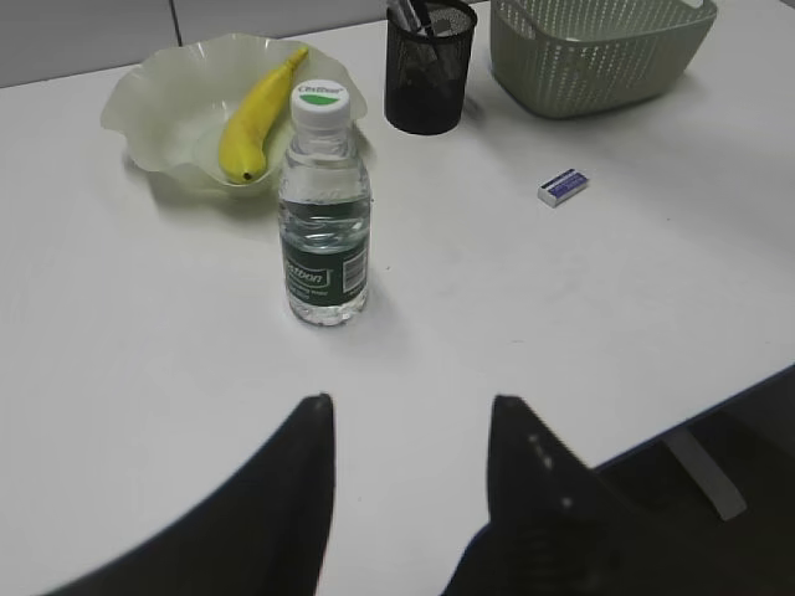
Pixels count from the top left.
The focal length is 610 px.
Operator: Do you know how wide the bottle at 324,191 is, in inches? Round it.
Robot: Approx. 2 inches.
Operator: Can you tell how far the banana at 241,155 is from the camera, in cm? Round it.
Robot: Approx. 46 centimeters.
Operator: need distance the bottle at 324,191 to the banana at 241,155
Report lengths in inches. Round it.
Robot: Approx. 6 inches.
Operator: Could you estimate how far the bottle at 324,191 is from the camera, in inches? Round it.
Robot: Approx. 14 inches.
